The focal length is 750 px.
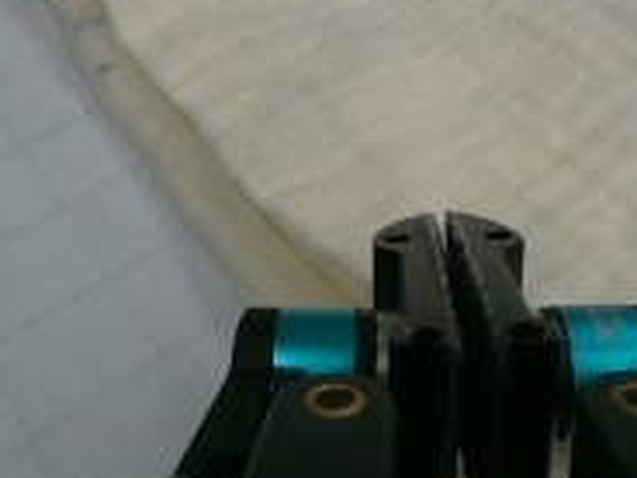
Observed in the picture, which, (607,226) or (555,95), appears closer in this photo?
(607,226)

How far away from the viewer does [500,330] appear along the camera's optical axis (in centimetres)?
7.9

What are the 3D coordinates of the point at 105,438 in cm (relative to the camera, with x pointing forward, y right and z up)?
(12.4, -3.4, -3.3)

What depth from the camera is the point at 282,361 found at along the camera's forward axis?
0.282 ft

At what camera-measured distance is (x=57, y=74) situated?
0.171 m

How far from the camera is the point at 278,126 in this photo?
0.162m

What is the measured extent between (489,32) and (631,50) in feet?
0.110

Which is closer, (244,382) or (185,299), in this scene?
(244,382)

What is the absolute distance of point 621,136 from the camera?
15.8 cm

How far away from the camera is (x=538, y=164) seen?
15.4cm

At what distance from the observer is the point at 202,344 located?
0.436ft

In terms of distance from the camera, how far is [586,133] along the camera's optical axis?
15.9 cm

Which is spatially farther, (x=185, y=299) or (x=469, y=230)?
(x=185, y=299)

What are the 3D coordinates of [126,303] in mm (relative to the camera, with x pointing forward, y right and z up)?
(138, -34, -12)

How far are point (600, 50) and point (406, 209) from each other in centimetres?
6.7

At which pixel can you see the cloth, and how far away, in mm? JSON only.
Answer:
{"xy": [496, 29], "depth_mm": 178}

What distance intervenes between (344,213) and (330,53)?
0.046 meters

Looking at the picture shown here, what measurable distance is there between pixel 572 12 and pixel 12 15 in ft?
0.441
